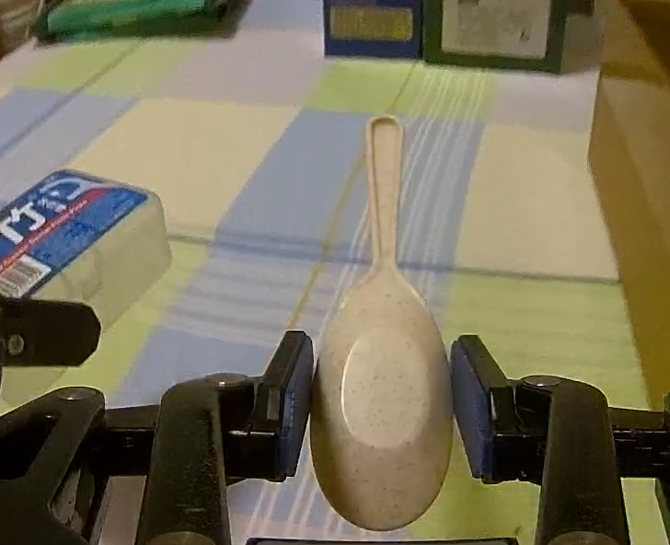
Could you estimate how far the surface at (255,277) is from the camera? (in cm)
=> Around 38.3 centimetres.
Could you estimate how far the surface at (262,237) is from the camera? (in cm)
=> Around 41.1 centimetres.
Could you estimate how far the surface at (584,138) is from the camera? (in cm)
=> Around 48.9 centimetres.
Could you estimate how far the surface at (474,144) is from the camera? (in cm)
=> Around 48.5 centimetres.
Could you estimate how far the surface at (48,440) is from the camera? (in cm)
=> Around 7.9 centimetres.
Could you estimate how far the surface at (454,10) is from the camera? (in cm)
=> Around 55.8 centimetres.
